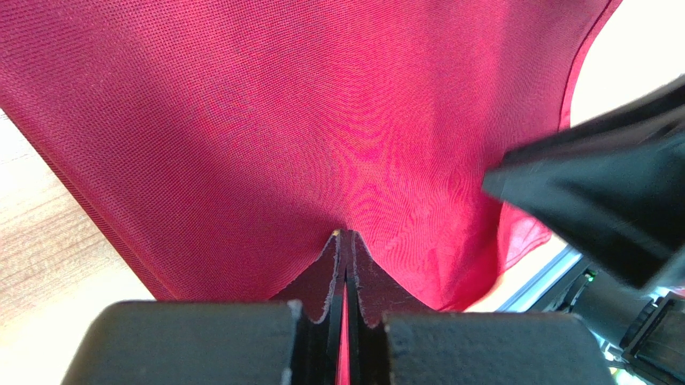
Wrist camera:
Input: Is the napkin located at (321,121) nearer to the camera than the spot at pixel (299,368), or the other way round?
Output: spot at pixel (299,368)
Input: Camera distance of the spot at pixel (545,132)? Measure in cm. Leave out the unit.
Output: 20.9
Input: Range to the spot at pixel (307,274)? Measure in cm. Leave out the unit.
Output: 9.6
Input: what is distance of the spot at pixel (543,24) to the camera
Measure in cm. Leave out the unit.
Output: 16.8
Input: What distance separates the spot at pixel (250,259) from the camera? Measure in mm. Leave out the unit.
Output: 130
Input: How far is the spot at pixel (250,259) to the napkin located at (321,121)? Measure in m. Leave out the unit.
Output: 0.058
